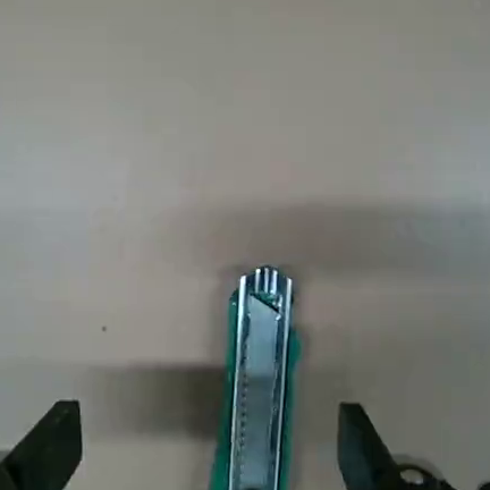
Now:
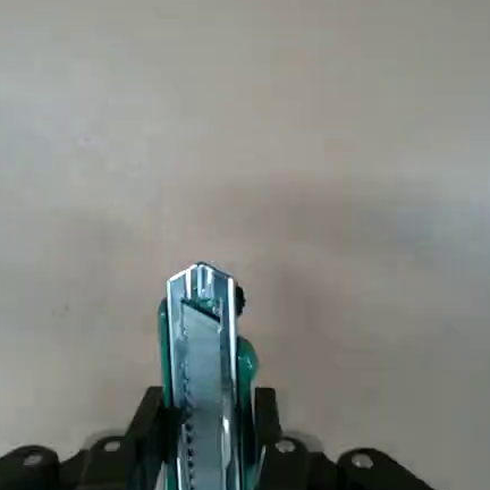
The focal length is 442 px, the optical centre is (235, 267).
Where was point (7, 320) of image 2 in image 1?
[40, 361]
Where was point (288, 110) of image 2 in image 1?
[340, 29]
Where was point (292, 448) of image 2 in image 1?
on the gripper
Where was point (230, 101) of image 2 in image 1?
[268, 33]
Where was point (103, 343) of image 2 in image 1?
[165, 366]
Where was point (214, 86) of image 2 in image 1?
[245, 19]
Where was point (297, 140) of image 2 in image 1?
[358, 62]
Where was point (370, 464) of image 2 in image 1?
on the gripper
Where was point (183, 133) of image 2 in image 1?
[217, 83]
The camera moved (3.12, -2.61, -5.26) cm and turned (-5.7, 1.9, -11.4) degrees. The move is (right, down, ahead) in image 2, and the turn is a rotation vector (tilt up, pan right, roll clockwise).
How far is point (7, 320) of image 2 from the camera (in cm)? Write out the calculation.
Match in image 1: (40, 361)
Lens distortion: small
With the camera's turn undone = (40, 361) rotated by (5.7, -1.9, 11.4) degrees = (14, 276)
Shift in y = 276 - 320 = -44 px
Pixels from centre = 276 - 267 = 9 px
Depth = (focal length · move down - pixels from centre · move ahead) / shift = (442 · (-2.61) - 9 · (-5.26)) / (-44) = (-1153.62 - (-47.34)) / (-44) = -1106.28 / (-44) = 25.1 cm
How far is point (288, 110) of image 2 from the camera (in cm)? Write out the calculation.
Match in image 1: (340, 29)
Lens distortion: small
With the camera's turn undone = (340, 29) rotated by (5.7, -1.9, 11.4) degrees = (382, -2)
Shift in y = -2 - 110 = -112 px
Pixels from centre = -2 - 267 = -269 px
Depth = (focal length · move down - pixels from centre · move ahead) / shift = (442 · (-2.61) - (-269) · (-5.26)) / (-112) = (-1153.62 - 1414.94) / (-112) = -2568.56 / (-112) = 22.9 cm
